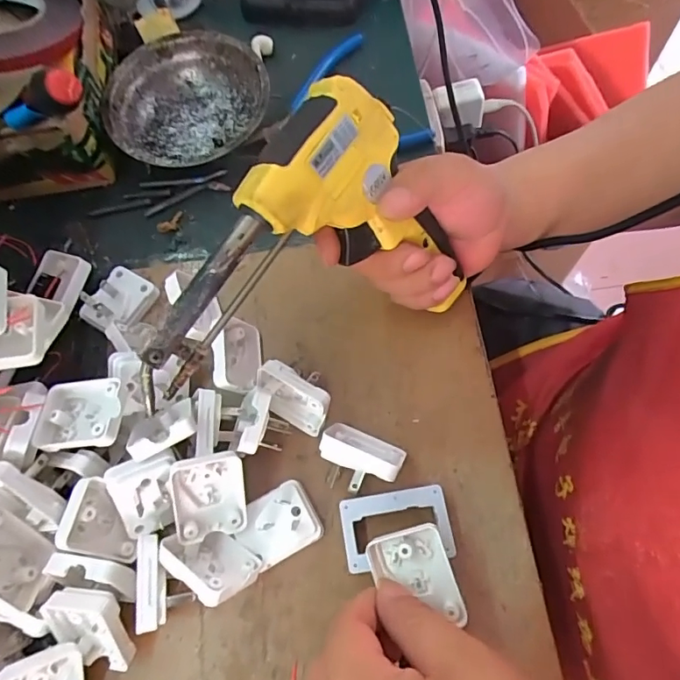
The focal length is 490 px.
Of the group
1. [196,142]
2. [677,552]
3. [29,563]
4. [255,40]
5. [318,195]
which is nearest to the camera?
[677,552]

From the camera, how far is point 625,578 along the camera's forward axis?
233mm

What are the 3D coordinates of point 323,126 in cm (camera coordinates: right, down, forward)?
(-0.8, -10.2, 23.3)

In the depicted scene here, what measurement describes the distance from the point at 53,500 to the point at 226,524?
0.094 metres

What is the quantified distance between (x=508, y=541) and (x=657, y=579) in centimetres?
9.0

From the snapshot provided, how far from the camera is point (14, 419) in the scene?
26.6cm

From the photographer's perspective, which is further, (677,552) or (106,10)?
(106,10)

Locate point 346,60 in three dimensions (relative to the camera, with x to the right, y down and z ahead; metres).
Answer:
(0.006, -0.241, 0.420)

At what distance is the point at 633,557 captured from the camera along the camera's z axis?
0.720ft

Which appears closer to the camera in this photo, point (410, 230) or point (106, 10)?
point (410, 230)

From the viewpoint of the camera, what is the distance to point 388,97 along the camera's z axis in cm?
45.1

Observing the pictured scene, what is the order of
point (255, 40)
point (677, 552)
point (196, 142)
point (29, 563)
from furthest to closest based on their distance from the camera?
point (255, 40), point (196, 142), point (29, 563), point (677, 552)

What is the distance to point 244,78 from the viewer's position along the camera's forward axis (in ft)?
1.333

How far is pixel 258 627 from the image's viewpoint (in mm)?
279

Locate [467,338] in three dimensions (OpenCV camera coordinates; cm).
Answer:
(8.7, -0.1, 33.2)

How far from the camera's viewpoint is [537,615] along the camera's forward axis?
0.270m

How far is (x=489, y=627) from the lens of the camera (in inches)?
10.57

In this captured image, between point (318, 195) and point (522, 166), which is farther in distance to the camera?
point (522, 166)

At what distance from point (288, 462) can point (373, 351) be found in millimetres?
93

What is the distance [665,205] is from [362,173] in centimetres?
14.8

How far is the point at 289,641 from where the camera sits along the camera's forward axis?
274 millimetres

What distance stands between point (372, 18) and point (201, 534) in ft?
1.455
